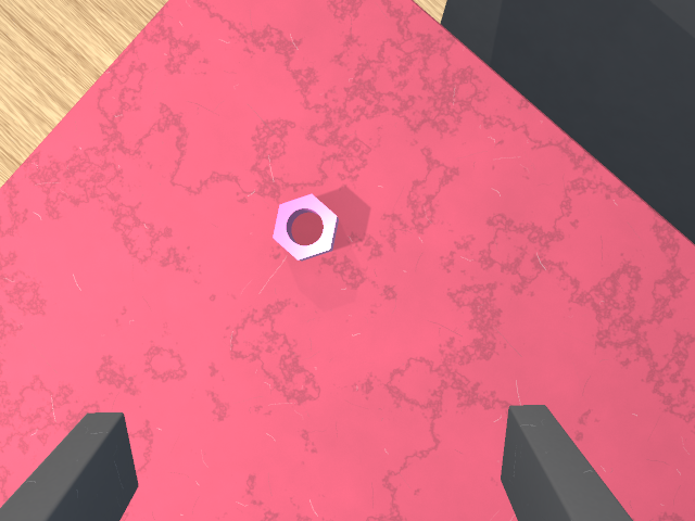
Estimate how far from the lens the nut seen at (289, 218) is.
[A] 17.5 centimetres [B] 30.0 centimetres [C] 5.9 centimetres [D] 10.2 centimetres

[B] 30.0 centimetres

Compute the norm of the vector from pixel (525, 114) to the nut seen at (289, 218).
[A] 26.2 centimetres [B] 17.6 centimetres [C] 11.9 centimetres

[B] 17.6 centimetres

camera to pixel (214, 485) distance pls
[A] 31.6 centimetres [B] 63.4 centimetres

[A] 31.6 centimetres

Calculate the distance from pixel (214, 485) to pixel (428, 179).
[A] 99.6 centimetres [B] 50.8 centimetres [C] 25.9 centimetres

[C] 25.9 centimetres

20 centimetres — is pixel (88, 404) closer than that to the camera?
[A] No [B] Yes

[A] No

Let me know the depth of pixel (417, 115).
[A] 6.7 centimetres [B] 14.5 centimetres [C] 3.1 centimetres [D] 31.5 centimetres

[D] 31.5 centimetres

